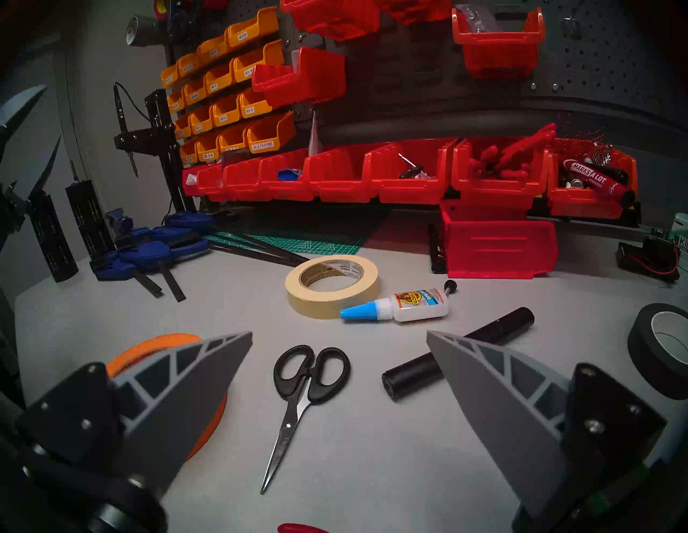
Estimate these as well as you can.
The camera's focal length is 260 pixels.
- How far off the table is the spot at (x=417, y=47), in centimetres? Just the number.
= 31.5
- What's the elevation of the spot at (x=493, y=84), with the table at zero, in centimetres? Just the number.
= 24.2
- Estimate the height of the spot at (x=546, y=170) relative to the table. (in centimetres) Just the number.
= 13.1
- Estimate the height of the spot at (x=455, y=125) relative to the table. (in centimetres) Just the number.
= 17.8
